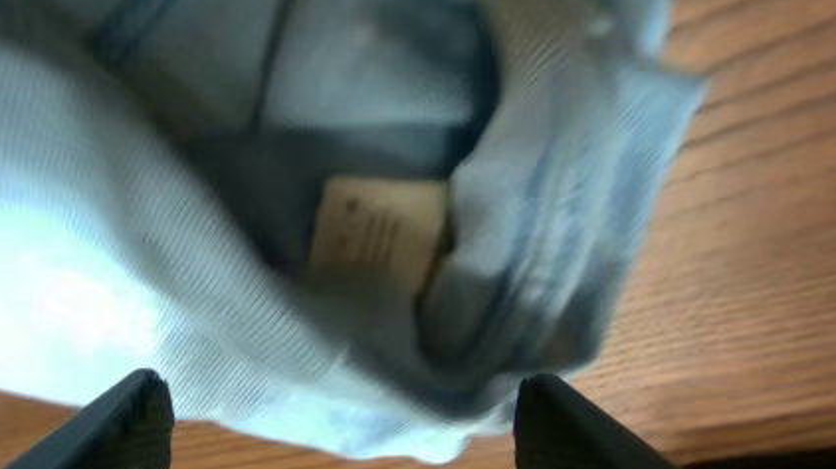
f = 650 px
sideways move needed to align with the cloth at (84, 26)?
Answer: Left: 56 millimetres
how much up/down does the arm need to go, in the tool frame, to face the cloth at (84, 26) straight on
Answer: Up: 42 millimetres
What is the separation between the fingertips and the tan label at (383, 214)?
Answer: 66 millimetres
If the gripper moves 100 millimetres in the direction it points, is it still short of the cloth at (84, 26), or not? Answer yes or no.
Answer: No
